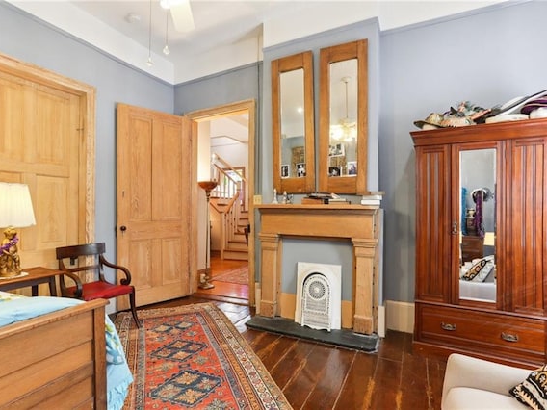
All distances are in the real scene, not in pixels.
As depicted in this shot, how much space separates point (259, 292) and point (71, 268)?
196 centimetres

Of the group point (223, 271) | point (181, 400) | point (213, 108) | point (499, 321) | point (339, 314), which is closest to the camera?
point (181, 400)

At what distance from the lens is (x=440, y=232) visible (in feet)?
7.80

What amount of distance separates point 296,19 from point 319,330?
3109 millimetres

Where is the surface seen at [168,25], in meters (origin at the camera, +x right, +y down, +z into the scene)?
(-1.17, -1.98, 3.28)

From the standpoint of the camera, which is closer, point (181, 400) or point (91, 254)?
point (181, 400)

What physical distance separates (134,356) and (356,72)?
3.09 metres

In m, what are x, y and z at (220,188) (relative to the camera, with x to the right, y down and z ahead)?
(-1.46, -0.46, 8.13)

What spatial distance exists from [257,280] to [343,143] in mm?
1859

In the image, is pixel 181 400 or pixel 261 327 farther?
pixel 261 327

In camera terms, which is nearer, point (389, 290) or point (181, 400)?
point (181, 400)

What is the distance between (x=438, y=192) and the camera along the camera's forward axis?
93.9 inches

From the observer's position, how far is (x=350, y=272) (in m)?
2.85

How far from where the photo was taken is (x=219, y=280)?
4.89 metres

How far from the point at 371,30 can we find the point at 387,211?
5.58ft

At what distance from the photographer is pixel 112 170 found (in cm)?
335

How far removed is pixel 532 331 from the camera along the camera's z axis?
210cm

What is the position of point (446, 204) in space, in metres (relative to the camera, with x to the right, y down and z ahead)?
(1.36, 0.00, 2.36)

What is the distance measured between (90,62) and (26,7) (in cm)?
63

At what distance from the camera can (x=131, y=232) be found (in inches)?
135

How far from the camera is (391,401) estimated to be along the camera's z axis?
5.95 ft

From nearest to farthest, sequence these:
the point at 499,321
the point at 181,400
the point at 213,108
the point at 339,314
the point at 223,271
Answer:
the point at 181,400 < the point at 499,321 < the point at 339,314 < the point at 213,108 < the point at 223,271

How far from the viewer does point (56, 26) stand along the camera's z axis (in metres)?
2.79
